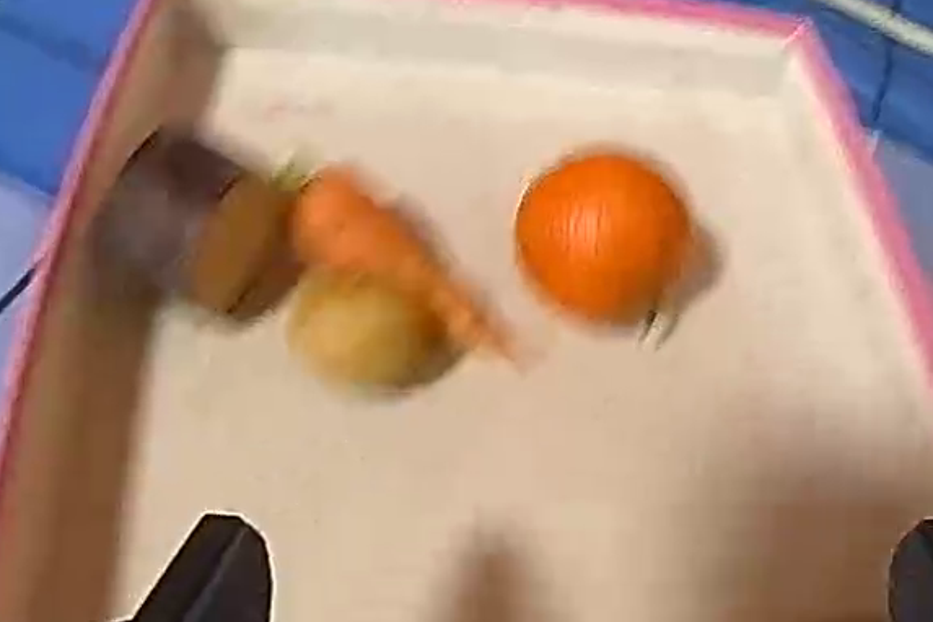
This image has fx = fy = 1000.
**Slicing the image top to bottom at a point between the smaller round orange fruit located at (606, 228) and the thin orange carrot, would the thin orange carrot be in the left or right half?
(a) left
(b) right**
(a) left

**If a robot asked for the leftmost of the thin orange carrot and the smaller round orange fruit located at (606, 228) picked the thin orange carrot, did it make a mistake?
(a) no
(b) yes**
(a) no

